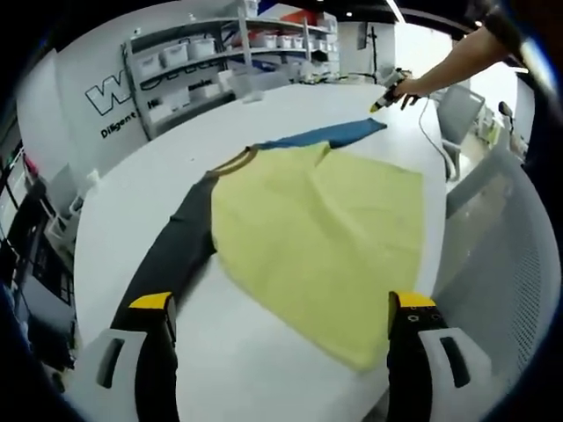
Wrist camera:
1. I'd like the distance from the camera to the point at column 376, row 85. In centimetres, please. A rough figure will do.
About 135 centimetres
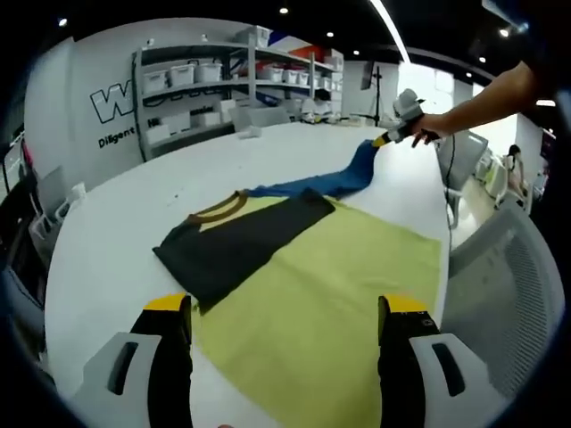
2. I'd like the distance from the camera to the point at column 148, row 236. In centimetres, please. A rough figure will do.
About 30 centimetres
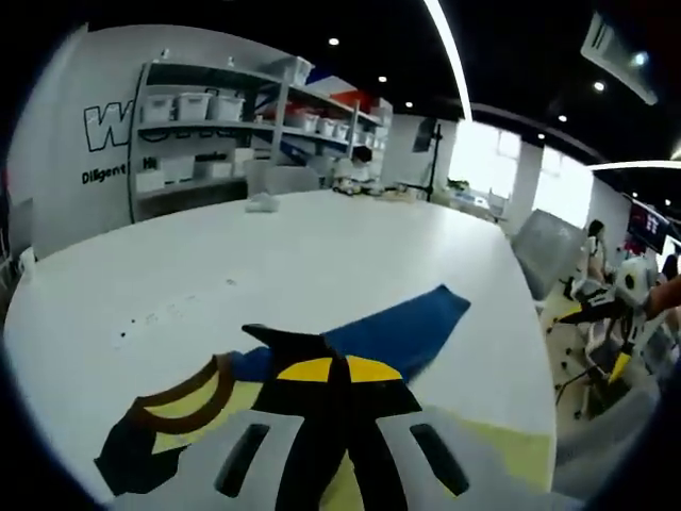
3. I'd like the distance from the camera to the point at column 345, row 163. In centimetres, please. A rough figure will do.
About 237 centimetres
